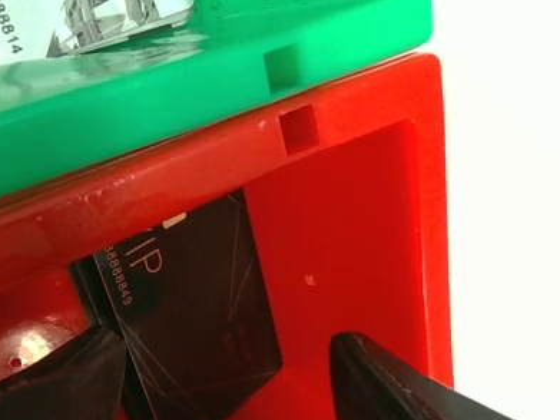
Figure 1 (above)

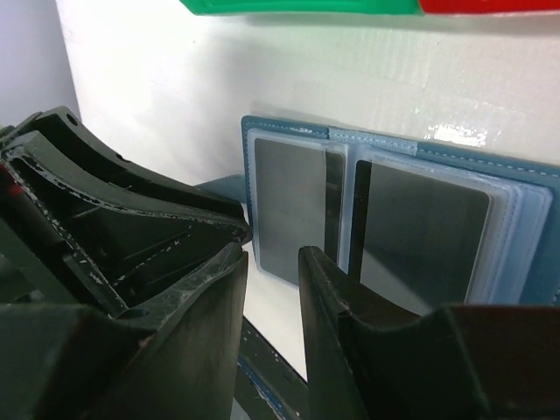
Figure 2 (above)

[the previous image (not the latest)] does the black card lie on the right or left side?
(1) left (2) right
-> 1
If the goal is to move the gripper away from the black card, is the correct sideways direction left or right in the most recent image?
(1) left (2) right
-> 1
